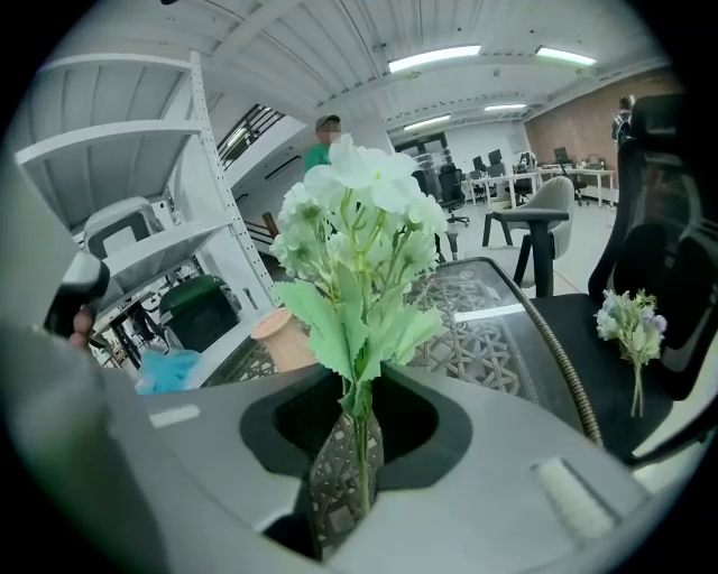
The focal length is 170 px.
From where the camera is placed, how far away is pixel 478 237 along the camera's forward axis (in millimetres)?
2079

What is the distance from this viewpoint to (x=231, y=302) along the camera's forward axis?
2.009ft

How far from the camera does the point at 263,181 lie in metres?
3.781

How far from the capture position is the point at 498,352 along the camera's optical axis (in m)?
0.171

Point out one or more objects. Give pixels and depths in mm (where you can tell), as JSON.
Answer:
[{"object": "stem", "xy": [359, 442]}, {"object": "vase", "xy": [279, 336], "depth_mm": 141}, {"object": "blooms", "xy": [361, 196]}]

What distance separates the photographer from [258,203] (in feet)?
13.344

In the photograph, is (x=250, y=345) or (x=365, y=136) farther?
(x=365, y=136)

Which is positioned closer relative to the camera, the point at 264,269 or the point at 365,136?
the point at 264,269

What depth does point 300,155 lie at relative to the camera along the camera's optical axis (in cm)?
341.8

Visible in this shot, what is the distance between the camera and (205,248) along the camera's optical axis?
2.483 ft

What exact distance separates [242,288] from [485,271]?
1.062m

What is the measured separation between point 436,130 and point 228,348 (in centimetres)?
598.5

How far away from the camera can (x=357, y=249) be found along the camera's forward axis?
0.093 metres

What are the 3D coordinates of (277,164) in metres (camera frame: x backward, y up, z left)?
(-3.490, 2.908, 2.079)

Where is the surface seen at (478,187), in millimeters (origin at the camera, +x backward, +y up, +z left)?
(-3680, 2497, -3159)

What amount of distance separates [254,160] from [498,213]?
4.396 m

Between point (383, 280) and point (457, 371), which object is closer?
point (383, 280)

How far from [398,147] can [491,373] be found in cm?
562.0
